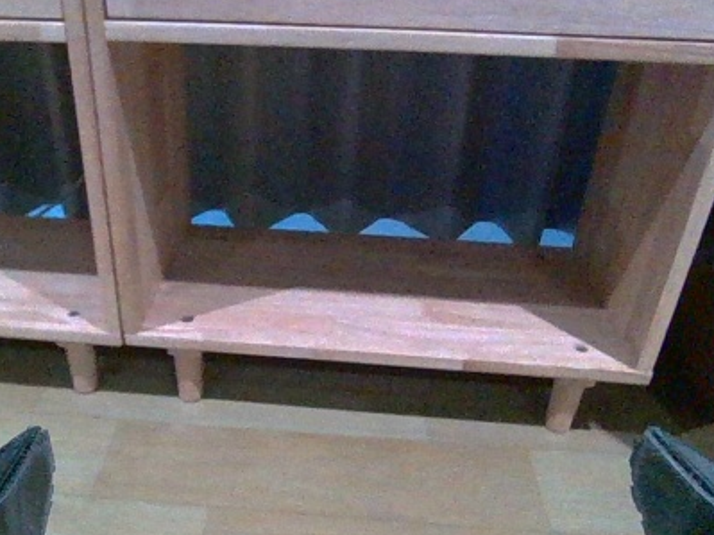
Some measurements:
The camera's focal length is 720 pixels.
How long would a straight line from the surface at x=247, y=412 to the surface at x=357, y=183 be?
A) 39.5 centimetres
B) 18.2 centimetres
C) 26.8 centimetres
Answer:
A
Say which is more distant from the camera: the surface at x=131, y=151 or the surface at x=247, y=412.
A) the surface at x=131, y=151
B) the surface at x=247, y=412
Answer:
B
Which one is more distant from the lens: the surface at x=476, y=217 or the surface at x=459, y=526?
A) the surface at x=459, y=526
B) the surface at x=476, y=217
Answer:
B
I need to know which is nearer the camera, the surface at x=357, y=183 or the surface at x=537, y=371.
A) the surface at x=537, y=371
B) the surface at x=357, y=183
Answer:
A
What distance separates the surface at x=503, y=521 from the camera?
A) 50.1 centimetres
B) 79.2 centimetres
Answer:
B
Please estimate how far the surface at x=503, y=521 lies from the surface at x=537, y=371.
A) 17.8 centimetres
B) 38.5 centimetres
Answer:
A
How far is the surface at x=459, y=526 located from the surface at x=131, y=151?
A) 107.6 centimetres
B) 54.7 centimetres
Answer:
B
